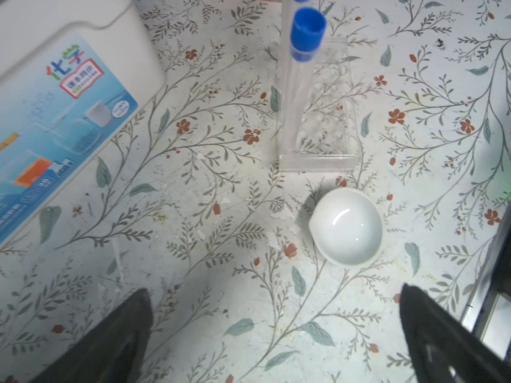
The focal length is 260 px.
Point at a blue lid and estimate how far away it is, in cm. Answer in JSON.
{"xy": [310, 21], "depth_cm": 11.6}
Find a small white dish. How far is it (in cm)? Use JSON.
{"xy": [345, 223], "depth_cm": 23.9}
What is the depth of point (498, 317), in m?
0.23
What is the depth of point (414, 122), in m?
0.28
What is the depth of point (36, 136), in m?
0.19
